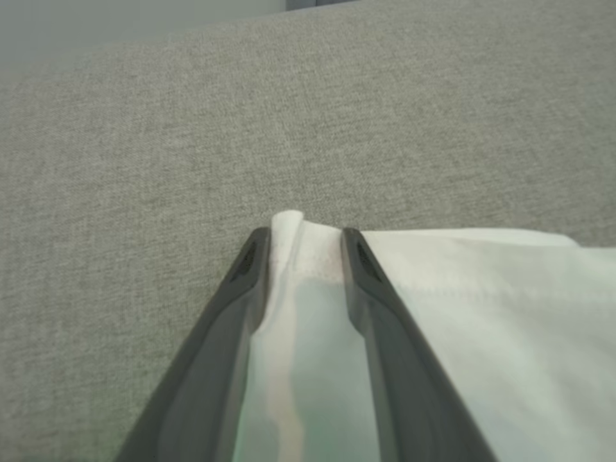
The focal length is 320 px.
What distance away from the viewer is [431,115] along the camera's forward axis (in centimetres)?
11.9

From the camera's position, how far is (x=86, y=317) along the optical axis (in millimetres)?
92

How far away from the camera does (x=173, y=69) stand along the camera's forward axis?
0.427 feet

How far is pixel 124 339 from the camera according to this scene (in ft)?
0.295

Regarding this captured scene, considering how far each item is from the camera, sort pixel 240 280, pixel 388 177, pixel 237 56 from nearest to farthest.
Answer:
pixel 240 280
pixel 388 177
pixel 237 56

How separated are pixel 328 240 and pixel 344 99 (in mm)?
59

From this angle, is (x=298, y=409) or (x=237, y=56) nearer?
(x=298, y=409)

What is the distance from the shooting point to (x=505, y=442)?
0.083 metres

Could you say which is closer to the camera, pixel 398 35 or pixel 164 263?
pixel 164 263

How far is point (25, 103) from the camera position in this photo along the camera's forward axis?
124mm

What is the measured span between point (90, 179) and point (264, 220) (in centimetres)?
6.7

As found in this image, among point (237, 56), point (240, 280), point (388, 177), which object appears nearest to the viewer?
point (240, 280)

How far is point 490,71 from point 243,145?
10.7cm

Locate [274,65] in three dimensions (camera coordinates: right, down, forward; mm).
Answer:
(-14, -71, 130)

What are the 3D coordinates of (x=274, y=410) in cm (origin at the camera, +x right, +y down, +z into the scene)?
(-0.9, 4.9, 8.6)

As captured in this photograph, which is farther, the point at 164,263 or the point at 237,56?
the point at 237,56

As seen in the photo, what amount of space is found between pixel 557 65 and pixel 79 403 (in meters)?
0.214

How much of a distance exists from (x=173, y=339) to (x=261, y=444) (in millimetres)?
38

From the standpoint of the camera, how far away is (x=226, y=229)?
10.2cm

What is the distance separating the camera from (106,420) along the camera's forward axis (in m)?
0.083

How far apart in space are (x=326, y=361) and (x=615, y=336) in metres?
0.086

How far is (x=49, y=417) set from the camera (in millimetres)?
83

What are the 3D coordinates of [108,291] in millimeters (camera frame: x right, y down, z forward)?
(-62, 19, 95)
